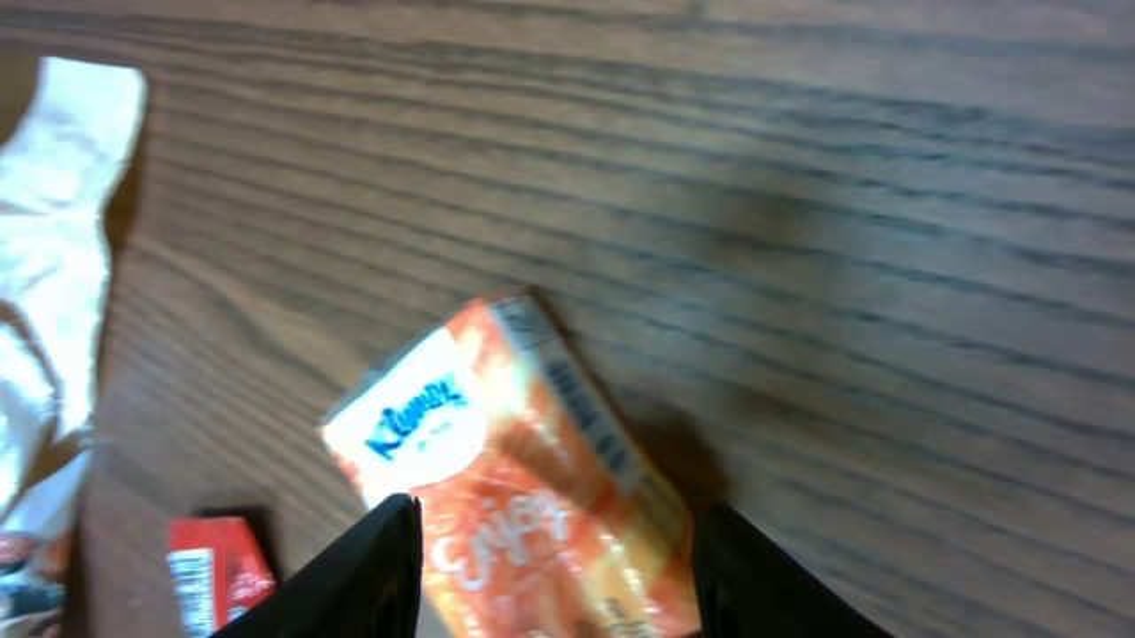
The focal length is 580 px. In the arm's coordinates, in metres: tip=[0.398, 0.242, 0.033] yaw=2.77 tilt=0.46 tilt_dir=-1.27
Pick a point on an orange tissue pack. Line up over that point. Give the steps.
Orange tissue pack: pixel (506, 463)
Where the gripper would land: (584, 495)
Error right in the image ≈ -0.016 m
Error up in the image ≈ 0.005 m
Image right, in the arm's axes = (cos(yaw), sin(yaw)) = (cos(2.77), sin(2.77)) = (-0.932, 0.363)
Image up, in the arm's axes = (-sin(yaw), cos(yaw)) = (-0.363, -0.932)
Move = error right × image right + error up × image up = -0.016 × (-0.932, 0.363) + 0.005 × (-0.363, -0.932) = (0.013, -0.010) m
New position = tip + move = (0.398, 0.242) + (0.013, -0.010) = (0.411, 0.232) m
Length of the move = √(0.013² + (-0.010)²) = 0.016 m
Lined up already (within 0.02 m)? 0.016 < 0.02, so yes
